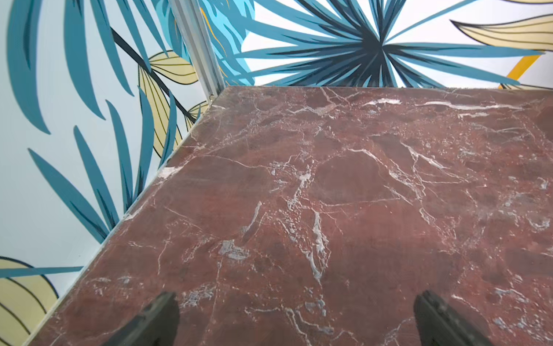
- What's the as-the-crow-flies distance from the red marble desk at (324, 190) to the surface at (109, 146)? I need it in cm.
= 28.3
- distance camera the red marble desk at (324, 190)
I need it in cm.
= 27.4
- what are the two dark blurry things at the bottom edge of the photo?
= the gripper's fingertips
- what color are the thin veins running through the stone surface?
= white and light grey
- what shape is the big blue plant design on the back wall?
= it's a spiky burst with long thin leaves spreading out from a center.
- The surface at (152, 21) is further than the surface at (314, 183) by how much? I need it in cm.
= 9.3
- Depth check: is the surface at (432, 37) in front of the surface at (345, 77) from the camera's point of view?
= Yep.
